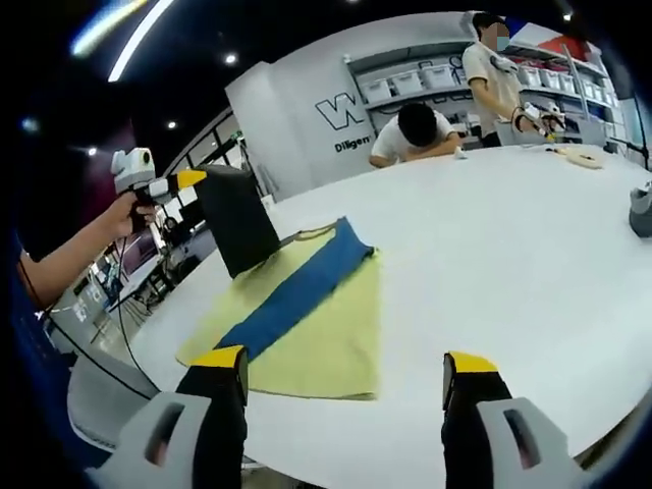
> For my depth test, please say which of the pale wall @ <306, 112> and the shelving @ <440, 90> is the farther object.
The pale wall.
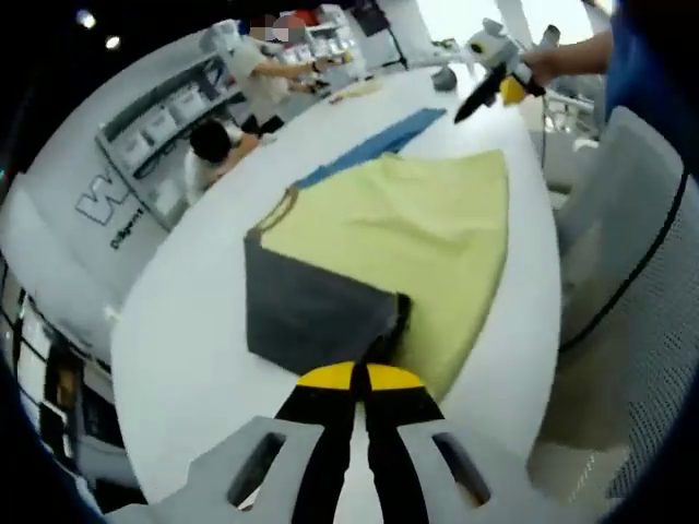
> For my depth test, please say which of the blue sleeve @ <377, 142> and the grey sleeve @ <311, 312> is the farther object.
The blue sleeve.
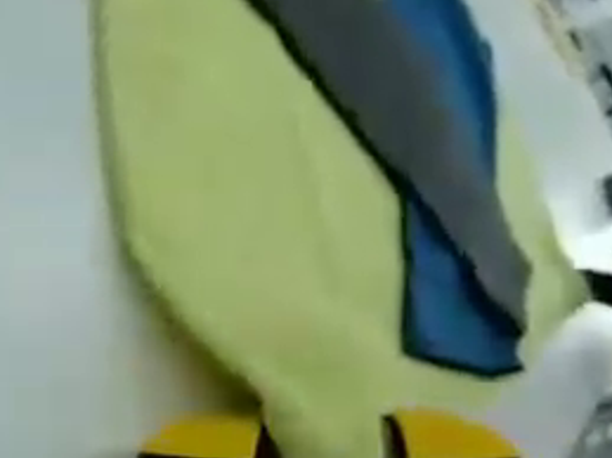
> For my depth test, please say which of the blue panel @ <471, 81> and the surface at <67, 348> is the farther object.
The blue panel @ <471, 81>.
